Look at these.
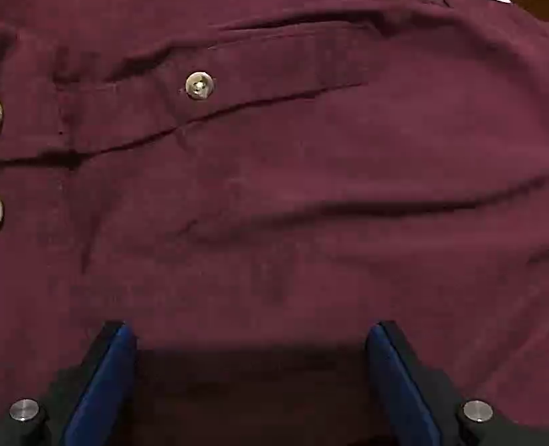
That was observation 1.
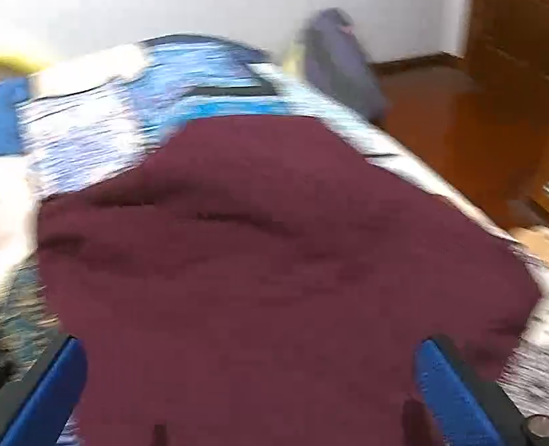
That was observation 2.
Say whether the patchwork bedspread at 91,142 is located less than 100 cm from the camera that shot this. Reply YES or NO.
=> YES
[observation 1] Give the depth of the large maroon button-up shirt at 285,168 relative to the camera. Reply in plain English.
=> Maybe 12.7 cm.
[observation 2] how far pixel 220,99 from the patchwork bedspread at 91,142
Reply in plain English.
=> I'd say 18.4 cm.
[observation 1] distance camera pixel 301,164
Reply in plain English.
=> 12.9 cm from the camera.
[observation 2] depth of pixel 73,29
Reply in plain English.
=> Around 107.2 cm.
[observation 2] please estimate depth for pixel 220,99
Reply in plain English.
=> The depth is 52.5 cm.
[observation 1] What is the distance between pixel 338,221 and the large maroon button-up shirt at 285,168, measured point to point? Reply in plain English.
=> It's about 2.3 cm.
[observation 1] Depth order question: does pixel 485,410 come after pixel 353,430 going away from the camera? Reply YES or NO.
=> NO
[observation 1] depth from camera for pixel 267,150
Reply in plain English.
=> The camera is 13.0 cm from pixel 267,150.
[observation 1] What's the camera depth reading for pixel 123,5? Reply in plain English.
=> About 13.0 cm.
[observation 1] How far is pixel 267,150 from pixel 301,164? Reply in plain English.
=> Close to 1.2 cm.
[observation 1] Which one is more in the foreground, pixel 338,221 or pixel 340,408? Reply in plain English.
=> Pixel 340,408 is nearer.
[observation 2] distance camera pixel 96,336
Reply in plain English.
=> 22.7 cm from the camera.
